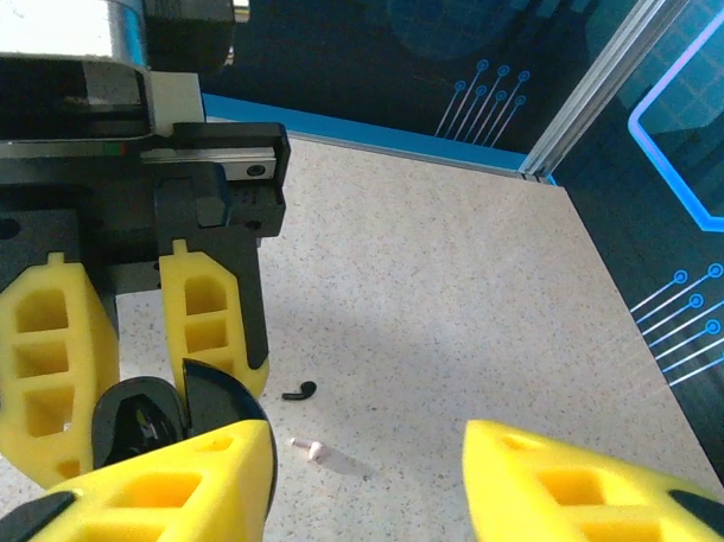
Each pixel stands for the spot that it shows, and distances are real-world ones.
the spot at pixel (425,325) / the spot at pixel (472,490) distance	45 centimeters.
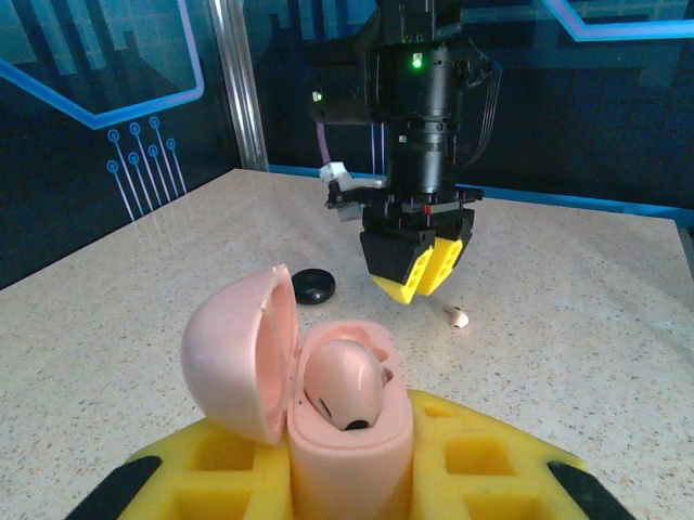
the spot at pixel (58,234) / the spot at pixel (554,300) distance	60 centimeters.
